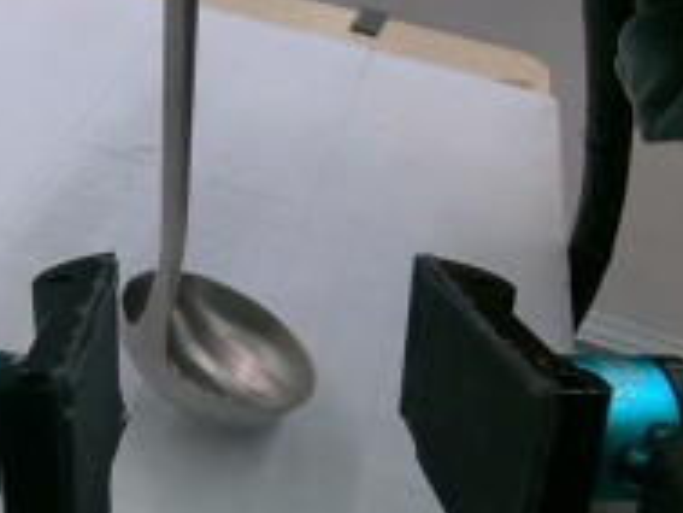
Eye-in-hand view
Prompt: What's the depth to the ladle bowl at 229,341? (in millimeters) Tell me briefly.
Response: The depth of the ladle bowl at 229,341 is 265 mm.

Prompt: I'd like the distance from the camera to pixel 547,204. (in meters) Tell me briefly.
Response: Pixel 547,204 has a depth from the camera of 0.429 m.

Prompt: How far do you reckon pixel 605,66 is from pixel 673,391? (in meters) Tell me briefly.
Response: The distance of pixel 605,66 from pixel 673,391 is about 0.278 m.

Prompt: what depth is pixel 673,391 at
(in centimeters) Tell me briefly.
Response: The depth of pixel 673,391 is 8.4 cm.

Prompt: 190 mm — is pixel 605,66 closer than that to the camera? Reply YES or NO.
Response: NO.

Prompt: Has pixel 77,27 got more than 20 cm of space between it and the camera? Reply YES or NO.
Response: YES.

